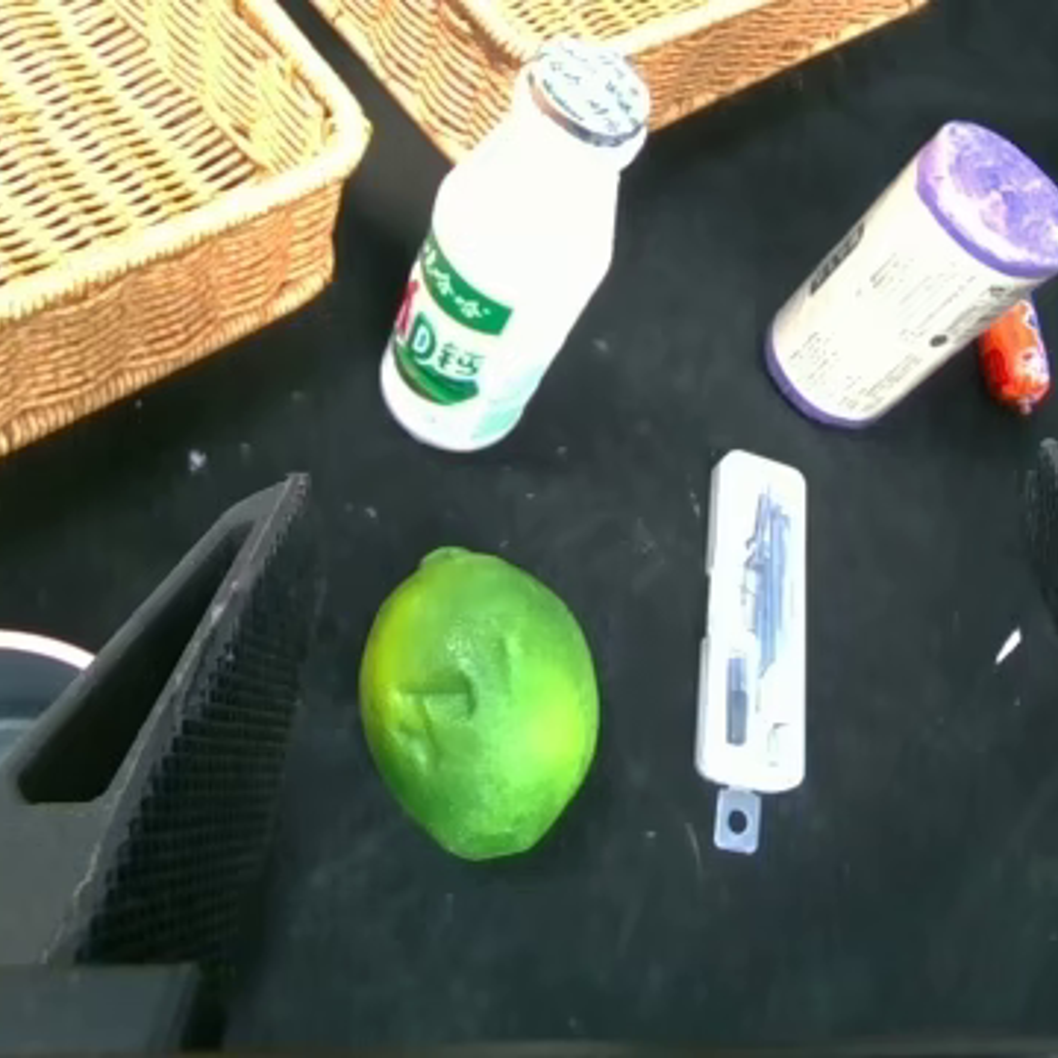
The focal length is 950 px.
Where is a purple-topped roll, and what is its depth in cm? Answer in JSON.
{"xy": [915, 271], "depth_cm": 33.5}
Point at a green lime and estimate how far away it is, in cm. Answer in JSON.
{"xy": [480, 706], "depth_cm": 24.0}
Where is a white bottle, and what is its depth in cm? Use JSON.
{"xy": [489, 263], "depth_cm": 25.2}
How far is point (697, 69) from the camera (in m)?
0.424
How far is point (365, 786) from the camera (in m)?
0.278
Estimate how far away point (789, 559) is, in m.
0.359
